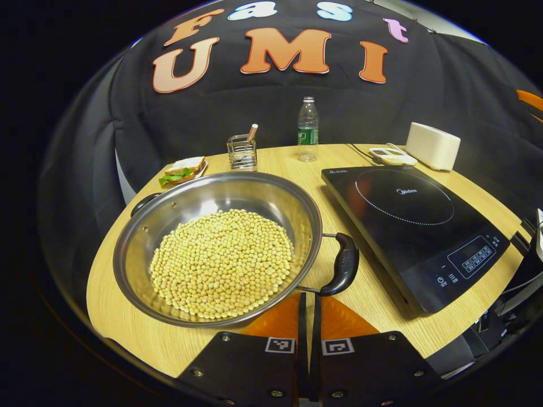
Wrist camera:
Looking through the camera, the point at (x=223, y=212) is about 324 millimeters away.
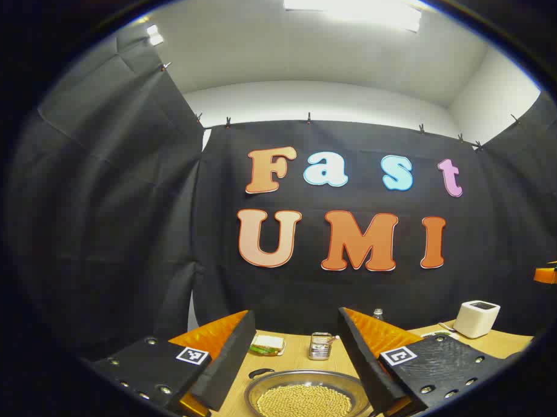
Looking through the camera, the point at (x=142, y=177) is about 682 millimeters away.
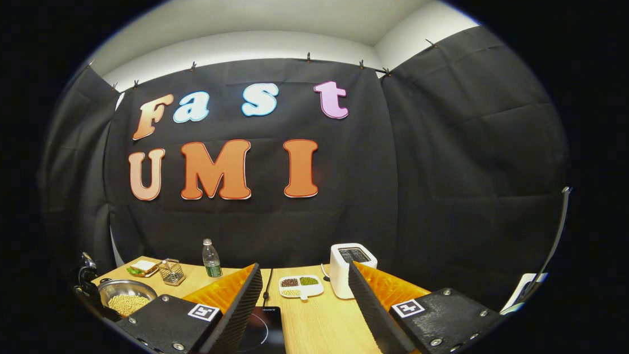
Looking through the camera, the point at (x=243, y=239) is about 822 millimeters away.
